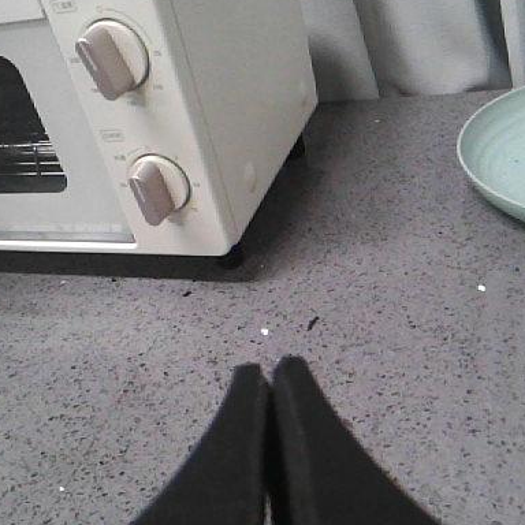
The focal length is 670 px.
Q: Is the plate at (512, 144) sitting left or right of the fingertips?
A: right
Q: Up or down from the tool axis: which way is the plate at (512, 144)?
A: down
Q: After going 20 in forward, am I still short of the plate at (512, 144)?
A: no
